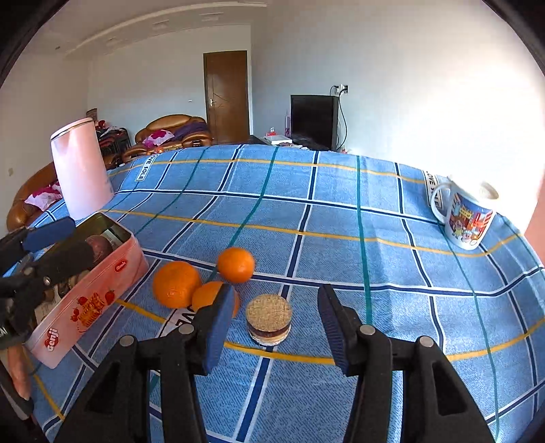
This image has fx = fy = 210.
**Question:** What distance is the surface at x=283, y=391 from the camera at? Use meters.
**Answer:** 0.117 m

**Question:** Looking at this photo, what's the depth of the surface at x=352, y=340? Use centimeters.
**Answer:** 6.9 cm

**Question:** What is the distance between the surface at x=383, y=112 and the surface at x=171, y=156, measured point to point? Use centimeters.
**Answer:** 127.3 cm

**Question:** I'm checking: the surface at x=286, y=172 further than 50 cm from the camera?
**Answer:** No

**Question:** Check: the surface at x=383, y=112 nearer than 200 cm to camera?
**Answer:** Yes

